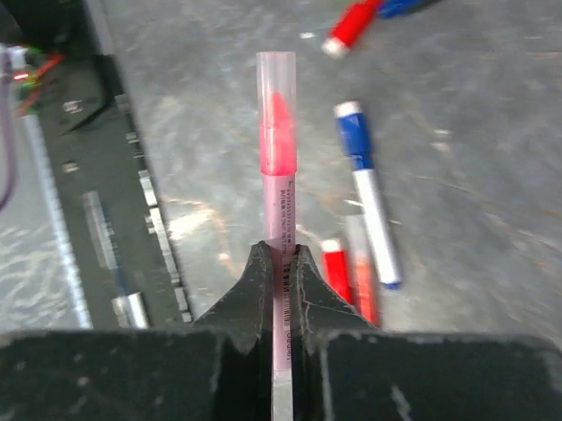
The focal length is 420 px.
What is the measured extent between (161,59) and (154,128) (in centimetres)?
5.4

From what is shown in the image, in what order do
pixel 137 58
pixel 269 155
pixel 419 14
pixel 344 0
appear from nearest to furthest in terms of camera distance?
pixel 269 155 < pixel 419 14 < pixel 344 0 < pixel 137 58

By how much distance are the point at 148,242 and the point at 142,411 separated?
0.322 m

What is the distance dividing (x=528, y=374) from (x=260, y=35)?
0.282 metres

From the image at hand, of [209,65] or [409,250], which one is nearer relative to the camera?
[409,250]

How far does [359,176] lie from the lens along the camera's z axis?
0.790ft

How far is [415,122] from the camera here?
232 mm

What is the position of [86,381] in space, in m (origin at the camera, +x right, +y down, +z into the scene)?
(-0.015, 0.013, 0.032)

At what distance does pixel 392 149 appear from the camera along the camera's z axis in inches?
9.42

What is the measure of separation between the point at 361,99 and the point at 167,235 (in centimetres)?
18.3

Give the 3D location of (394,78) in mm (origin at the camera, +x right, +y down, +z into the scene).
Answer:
(66, -76, 237)

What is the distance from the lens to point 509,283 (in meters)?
0.212

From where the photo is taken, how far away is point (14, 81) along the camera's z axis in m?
0.412

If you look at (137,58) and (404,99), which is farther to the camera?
(137,58)

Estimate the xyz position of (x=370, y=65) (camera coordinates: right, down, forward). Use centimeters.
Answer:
(5.3, -8.6, 24.3)

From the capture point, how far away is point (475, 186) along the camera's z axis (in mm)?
218

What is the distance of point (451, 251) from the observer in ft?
0.740

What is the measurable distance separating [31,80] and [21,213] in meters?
0.131

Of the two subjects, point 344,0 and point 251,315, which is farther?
point 344,0

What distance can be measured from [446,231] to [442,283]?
0.030 meters

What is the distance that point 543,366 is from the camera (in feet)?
0.105

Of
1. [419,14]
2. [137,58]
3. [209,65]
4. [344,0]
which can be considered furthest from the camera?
[137,58]

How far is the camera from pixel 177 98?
318 mm
